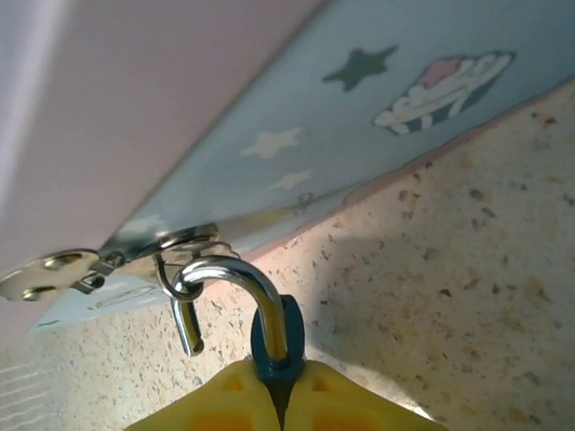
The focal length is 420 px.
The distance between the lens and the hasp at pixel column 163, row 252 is eighty-one millimetres.
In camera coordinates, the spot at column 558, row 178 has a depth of seventy millimetres.
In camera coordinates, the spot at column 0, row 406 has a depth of five hundred forty millimetres.
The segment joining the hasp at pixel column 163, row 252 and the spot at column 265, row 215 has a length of twenty-one millimetres.
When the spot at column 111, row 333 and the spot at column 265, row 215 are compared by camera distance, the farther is the spot at column 111, row 333.
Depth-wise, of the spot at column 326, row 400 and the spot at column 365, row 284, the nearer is the spot at column 326, row 400.
